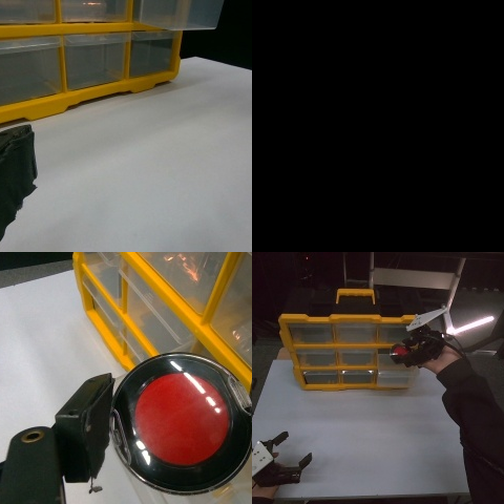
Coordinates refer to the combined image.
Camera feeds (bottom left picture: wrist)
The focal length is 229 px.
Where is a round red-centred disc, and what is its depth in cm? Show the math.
Pixel: (180, 420)
Edges: (151, 382), (213, 455)
Size in pixels = sqrt((213 - 151)^2 + (455 - 382)^2) = 96 px
True size: about 3.3 cm
Distance from the camera = focal length * true size / size in pixels = 229 * 3.3 / 96 = 7.9 cm
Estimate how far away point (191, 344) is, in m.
0.193
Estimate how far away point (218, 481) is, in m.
0.071
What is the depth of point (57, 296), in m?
0.468
